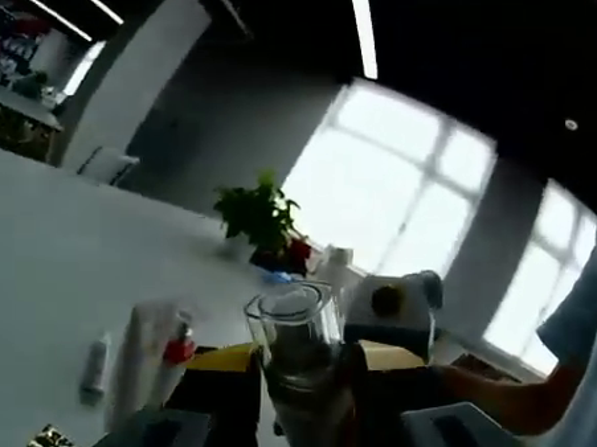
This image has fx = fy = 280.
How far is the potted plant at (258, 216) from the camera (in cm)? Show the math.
Physical size ~ 29.1 cm
Edges: (250, 187), (270, 254)
Size in pixels = sqrt((270 - 250)**2 + (254 - 187)**2) = 70 px
Distance = focal length * physical size / size in pixels = 280 * 29.1 / 70 = 116.4 cm
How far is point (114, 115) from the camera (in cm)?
209.9
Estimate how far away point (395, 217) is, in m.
2.355
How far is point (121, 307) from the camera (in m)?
0.396
